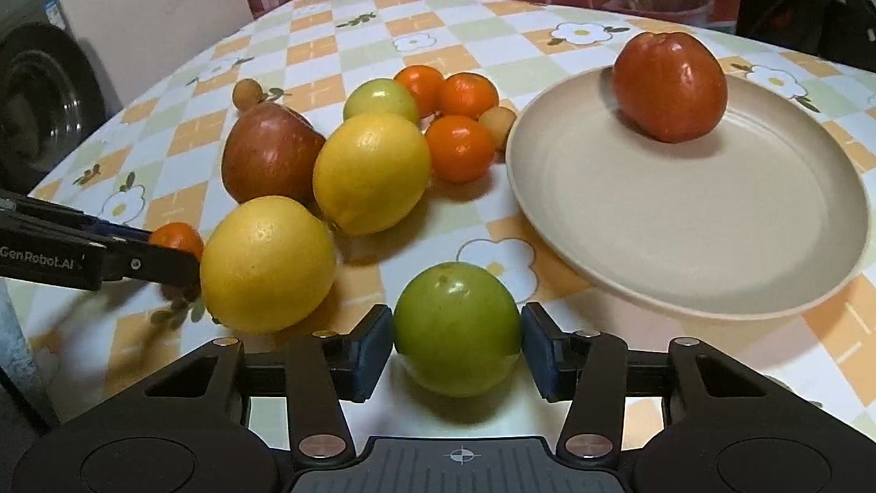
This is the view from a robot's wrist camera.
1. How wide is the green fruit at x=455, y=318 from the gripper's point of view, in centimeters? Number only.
3.6
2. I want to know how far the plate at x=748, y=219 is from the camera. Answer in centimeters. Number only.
19.2
